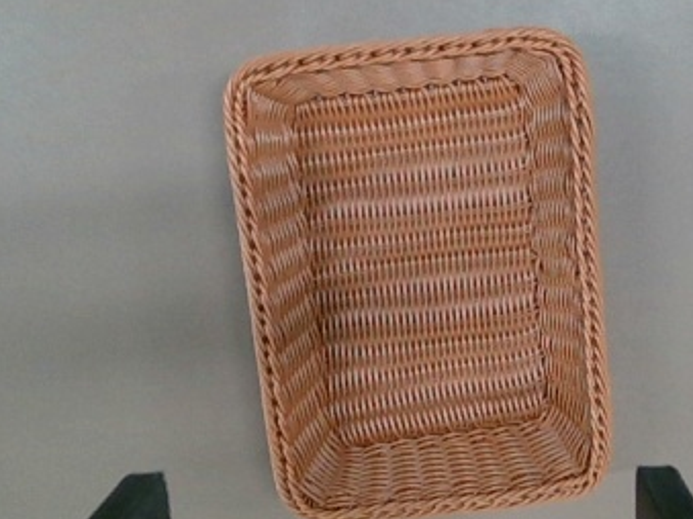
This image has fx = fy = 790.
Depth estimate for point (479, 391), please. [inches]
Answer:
Roughly 24.8 inches.
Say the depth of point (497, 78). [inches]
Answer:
Looks like 22.0 inches.
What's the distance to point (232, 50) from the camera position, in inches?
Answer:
Point (232, 50) sits about 23.1 inches away.
